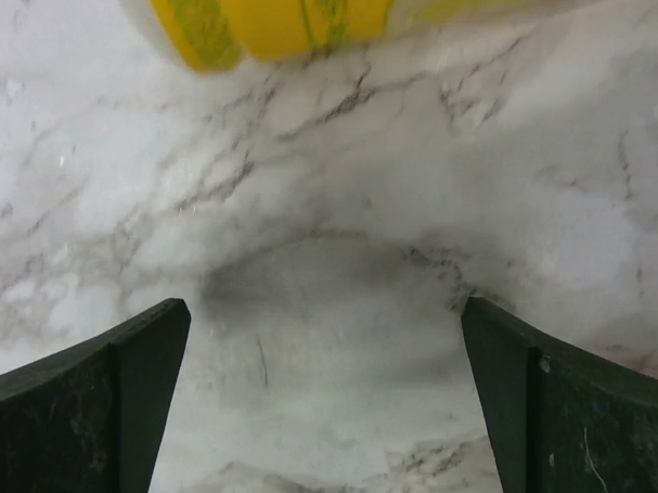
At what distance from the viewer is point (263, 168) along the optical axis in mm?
147

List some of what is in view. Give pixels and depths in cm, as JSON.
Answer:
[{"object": "yellow bottle", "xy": [282, 17], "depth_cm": 8.5}]

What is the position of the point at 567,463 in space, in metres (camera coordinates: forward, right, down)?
(0.081, 0.042, 0.039)

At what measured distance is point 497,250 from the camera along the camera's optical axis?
0.474ft

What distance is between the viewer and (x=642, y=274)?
0.460ft

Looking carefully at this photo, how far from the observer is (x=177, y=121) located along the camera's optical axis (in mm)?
147

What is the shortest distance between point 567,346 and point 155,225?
0.415ft

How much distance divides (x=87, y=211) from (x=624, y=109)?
0.556ft

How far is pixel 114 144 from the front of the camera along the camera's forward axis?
0.15 m

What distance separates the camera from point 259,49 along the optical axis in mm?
93

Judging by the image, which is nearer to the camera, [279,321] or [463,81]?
[463,81]

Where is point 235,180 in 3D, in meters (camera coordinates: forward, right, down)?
(0.150, -0.029, -0.021)

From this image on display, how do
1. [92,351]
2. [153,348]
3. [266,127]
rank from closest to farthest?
[92,351]
[153,348]
[266,127]

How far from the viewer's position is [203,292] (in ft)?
0.53

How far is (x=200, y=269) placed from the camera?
15.9 centimetres

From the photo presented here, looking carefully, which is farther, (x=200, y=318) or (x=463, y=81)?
(x=200, y=318)

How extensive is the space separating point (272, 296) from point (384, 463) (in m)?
0.07

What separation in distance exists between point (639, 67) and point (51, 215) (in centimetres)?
18.7
